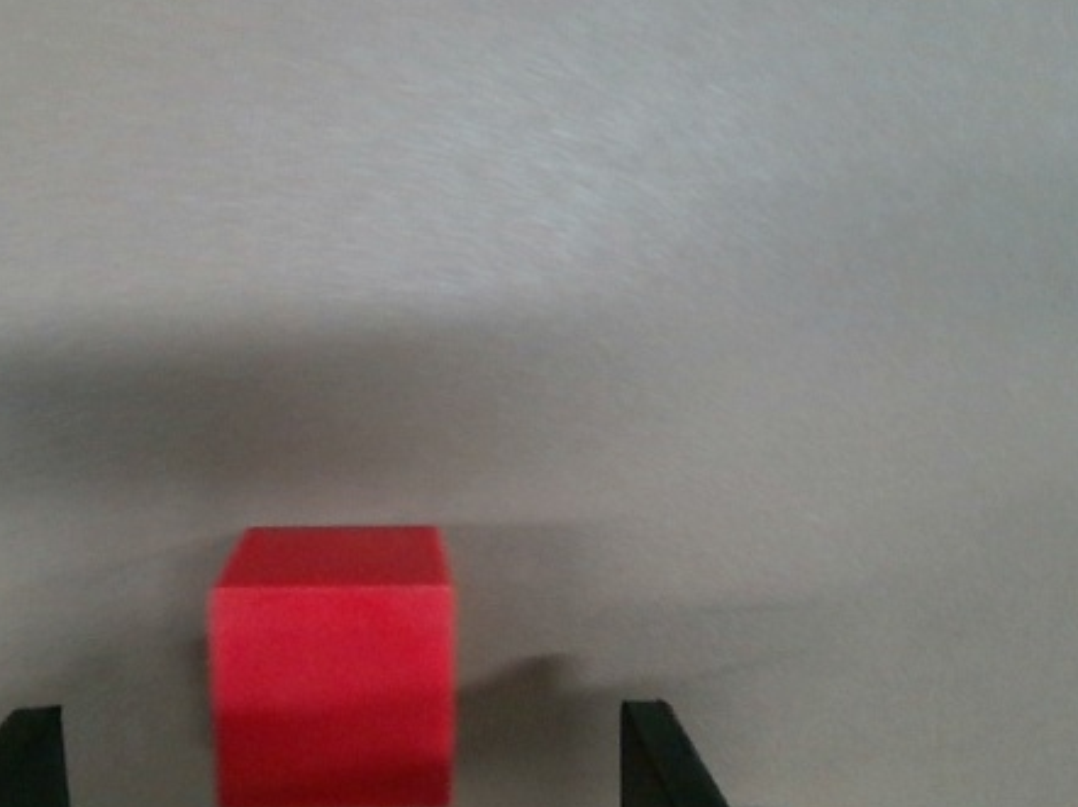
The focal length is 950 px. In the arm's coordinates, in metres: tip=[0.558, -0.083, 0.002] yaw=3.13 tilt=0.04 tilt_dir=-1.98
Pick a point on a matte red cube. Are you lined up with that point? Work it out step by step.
Matte red cube: at (332, 618)
Going straight down, the gripper lands at: (343, 720)
Offset right in the image ~ 0.001 m
Offset up in the image ~ 0.027 m
Image right, in the arm's axes = (cos(yaw), sin(yaw)) = (cos(3.13), sin(3.13)) = (-1.000, 0.012)
Image up, in the arm's axes = (-sin(yaw), cos(yaw)) = (-0.012, -1.000)
Move = offset right * image right + offset up * image up = 0.001 * (-1.000, 0.012) + 0.027 * (-0.012, -1.000) = (-0.001, -0.027) m
Goal = tip + move = (0.558, -0.083) + (-0.001, -0.027) = (0.557, -0.110) m
Length of the move = sqrt((-0.001)**2 + (-0.027)**2) = 0.027 m
Lined up (within 0.02 m)? 0.027 >= 0.02, so no
